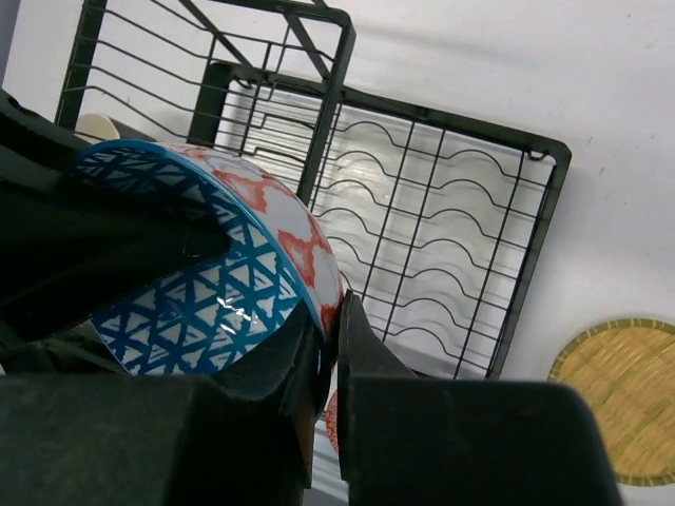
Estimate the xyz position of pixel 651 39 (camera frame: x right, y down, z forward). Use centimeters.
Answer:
(33.1, -22.9, 44.5)

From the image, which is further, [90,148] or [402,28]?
[402,28]

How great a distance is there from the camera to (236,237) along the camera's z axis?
6.92 inches

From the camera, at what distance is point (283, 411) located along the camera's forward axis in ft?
0.246

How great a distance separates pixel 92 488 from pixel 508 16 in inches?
22.39

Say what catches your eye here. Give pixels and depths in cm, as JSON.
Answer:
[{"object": "rack", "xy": [422, 242], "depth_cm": 48.3}]

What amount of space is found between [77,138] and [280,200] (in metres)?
0.088

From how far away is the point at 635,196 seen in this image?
451 millimetres

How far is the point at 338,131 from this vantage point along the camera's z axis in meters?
0.502

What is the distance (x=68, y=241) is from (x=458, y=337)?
1.372 ft

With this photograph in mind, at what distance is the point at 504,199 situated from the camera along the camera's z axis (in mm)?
464

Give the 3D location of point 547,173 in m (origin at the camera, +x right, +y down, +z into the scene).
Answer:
(0.222, -0.085, 0.453)

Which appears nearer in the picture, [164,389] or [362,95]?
[164,389]

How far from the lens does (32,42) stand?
60.7cm

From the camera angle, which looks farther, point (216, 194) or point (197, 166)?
point (216, 194)

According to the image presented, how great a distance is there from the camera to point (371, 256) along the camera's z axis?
0.496 m

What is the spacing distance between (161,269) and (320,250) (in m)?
0.077

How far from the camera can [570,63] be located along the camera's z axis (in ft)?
1.514
